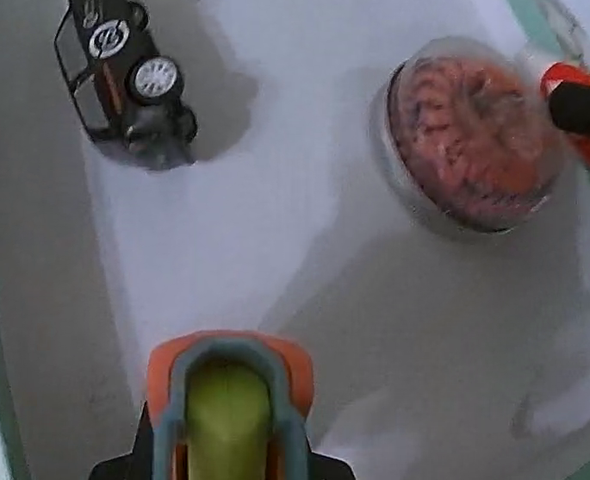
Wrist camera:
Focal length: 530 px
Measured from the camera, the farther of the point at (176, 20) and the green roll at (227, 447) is the point at (176, 20).
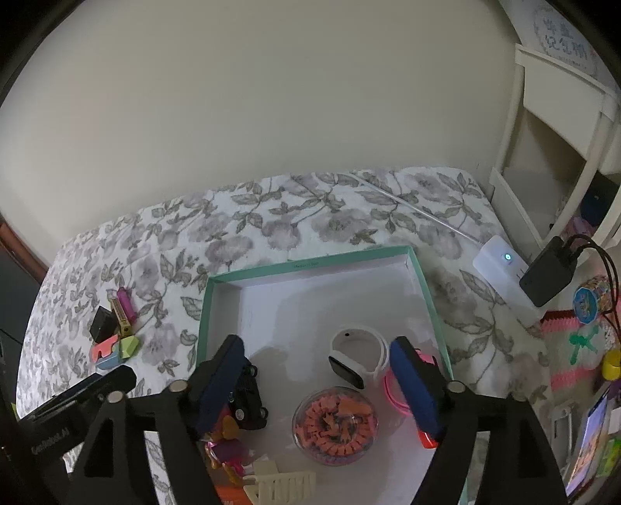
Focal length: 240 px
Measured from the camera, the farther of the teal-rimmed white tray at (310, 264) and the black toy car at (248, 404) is the teal-rimmed white tray.
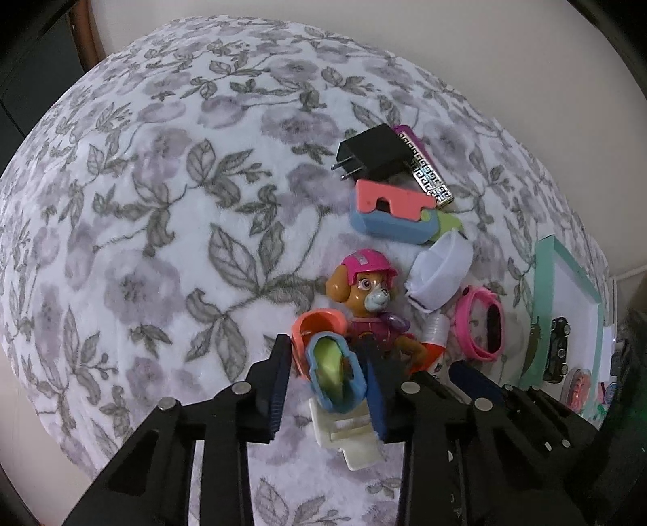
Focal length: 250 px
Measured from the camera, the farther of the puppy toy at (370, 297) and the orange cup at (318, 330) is the puppy toy.
